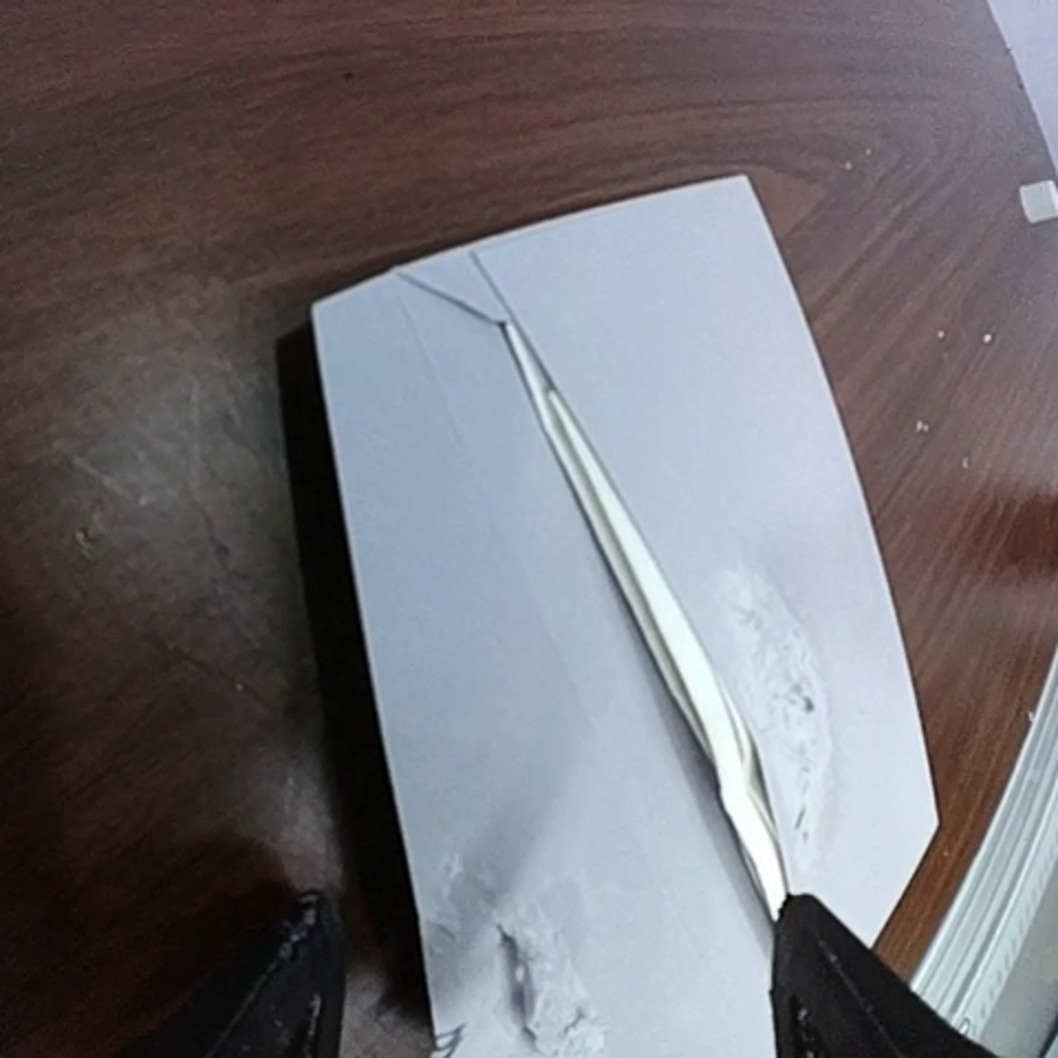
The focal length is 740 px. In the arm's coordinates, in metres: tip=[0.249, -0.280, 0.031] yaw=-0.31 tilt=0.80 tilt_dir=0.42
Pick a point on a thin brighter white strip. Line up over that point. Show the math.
Thin brighter white strip: pixel (699, 695)
Spot straight below the gripper: (478, 893)
Gap right in the image ≈ 0.050 m
Gap up in the image ≈ 0.030 m
Image right, in the arm's axes = (cos(yaw), sin(yaw)) = (cos(-0.31), sin(-0.31)) = (0.952, -0.305)
Image up, in the arm's axes = (-sin(yaw), cos(yaw)) = (0.305, 0.952)
Move = gap right * image right + gap up * image up = 0.050 * (0.952, -0.305) + 0.030 * (0.305, 0.952) = (0.057, 0.013) m
New position = tip + move = (0.249, -0.280) + (0.057, 0.013) = (0.306, -0.267) m
Length of the move = sqrt(0.057^2 + 0.013^2) = 0.058 m
Lined up to begin with (within 0.02 m)? 0.058 >= 0.02, so no
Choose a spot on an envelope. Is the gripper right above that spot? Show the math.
Envelope: pixel (583, 391)
Spot straight below the gripper: (478, 893)
Gap right in the image ≈ 0.021 m
Gap up in the image ≈ 0.085 m
Image right, in the arm's axes = (cos(yaw), sin(yaw)) = (cos(-0.31), sin(-0.31)) = (0.952, -0.305)
Image up, in the arm's axes = (-sin(yaw), cos(yaw)) = (0.305, 0.952)
Move = gap right * image right + gap up * image up = 0.021 * (0.952, -0.305) + 0.085 * (0.305, 0.952) = (0.046, 0.075) m
New position = tip + move = (0.249, -0.280) + (0.046, 0.075) = (0.295, -0.205) m
Length of the move = sqrt(0.046^2 + 0.075^2) = 0.088 m
Lined up (within 0.02 m)? 0.088 >= 0.02, so no
